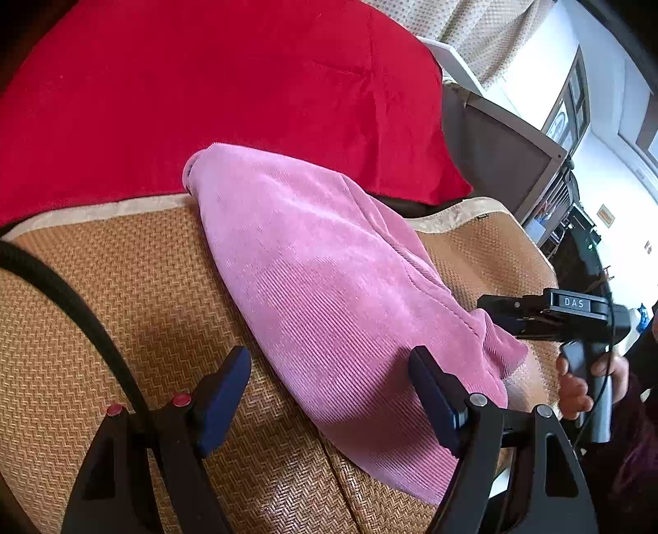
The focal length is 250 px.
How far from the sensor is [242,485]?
115mm

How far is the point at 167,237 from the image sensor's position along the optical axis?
0.231 m

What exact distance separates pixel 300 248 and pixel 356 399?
101mm

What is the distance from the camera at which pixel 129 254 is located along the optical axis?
0.654 ft

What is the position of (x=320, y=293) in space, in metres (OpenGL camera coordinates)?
(-0.004, -0.007, -0.150)

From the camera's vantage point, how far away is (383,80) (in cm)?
40.0

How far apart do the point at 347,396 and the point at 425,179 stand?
1.792 feet

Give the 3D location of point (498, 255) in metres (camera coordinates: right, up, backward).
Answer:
(0.396, 0.062, -0.484)

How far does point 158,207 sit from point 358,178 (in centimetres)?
33.4

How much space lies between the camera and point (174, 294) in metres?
0.192

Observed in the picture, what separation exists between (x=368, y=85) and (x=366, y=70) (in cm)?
3.9

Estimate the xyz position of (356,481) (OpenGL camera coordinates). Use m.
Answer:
(0.020, -0.141, -0.136)

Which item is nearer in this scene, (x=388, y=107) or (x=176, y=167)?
(x=176, y=167)

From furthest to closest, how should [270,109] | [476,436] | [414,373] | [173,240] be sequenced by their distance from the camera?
[270,109], [173,240], [414,373], [476,436]

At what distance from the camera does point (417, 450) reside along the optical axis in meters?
0.101

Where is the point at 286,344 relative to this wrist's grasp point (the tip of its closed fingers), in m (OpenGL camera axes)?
(-0.025, -0.003, -0.016)

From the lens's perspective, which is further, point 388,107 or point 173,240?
point 388,107

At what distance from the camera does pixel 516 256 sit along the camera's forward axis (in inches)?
18.66

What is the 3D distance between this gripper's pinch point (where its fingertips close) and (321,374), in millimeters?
17

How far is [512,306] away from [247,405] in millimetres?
251

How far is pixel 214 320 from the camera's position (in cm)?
19.1

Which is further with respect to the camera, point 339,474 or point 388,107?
point 388,107

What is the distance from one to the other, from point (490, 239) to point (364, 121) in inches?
15.28

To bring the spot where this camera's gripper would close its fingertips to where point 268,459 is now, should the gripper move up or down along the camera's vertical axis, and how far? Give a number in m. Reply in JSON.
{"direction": "down", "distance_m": 0.083}

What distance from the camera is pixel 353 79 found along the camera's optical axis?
369 mm

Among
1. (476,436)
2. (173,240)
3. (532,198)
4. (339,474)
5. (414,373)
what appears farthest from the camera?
(532,198)

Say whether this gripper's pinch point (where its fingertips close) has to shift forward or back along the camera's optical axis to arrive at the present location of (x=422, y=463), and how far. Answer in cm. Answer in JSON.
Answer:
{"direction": "back", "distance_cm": 3.3}
